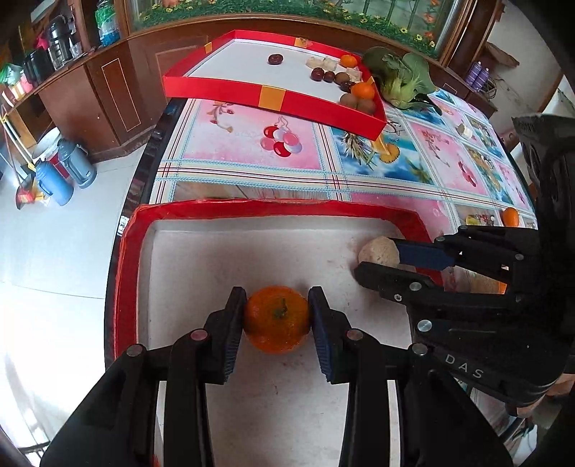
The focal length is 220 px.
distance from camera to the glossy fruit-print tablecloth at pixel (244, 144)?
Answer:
About 7.5 in.
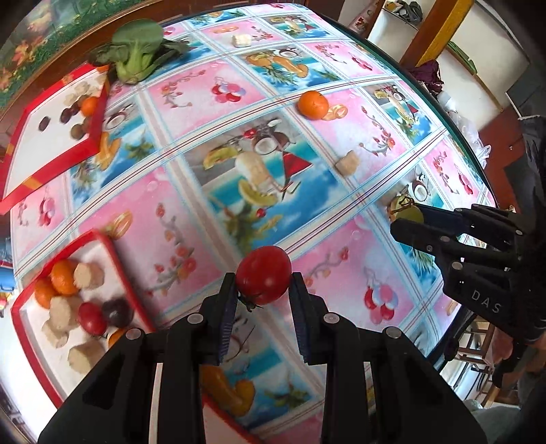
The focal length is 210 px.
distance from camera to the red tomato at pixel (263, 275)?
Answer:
About 4.1 in.
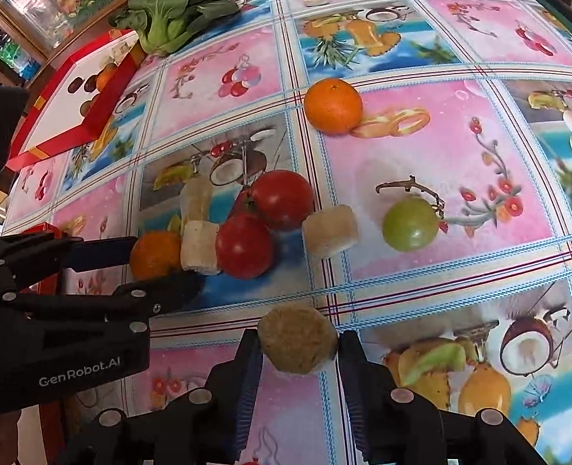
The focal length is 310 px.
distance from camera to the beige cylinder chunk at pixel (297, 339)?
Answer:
About 4.0 in.
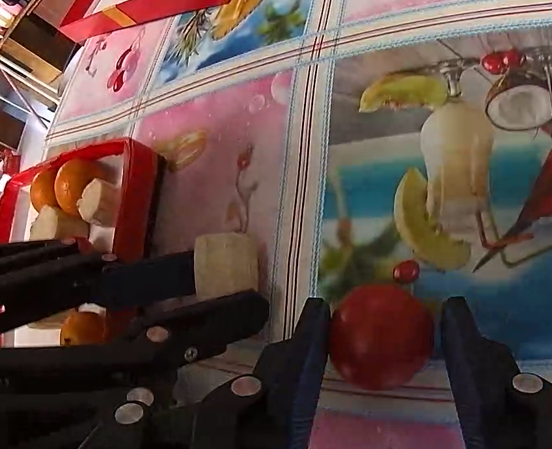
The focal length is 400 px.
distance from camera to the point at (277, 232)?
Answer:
About 6.6 in.
